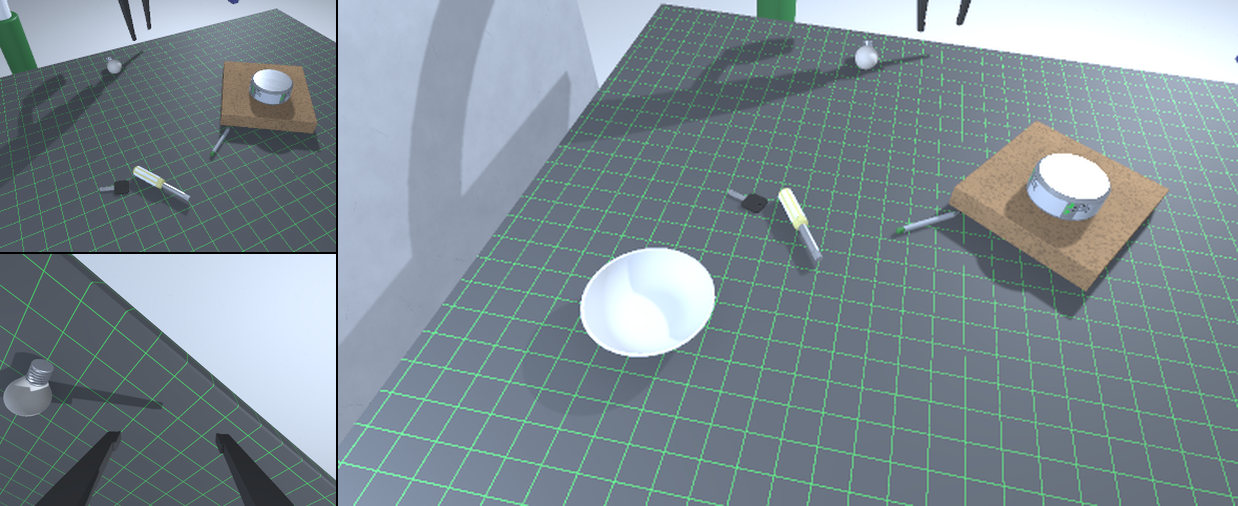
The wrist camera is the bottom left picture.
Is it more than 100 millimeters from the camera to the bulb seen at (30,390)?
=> Yes
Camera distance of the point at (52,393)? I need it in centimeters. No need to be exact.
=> Somewhere near 19 centimeters.
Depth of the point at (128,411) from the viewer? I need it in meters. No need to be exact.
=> I'd estimate 0.19 meters.
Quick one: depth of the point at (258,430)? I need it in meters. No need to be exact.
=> It's about 0.19 meters away.
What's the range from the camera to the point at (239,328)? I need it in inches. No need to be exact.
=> I'd estimate 29 inches.
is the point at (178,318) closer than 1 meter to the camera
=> Yes
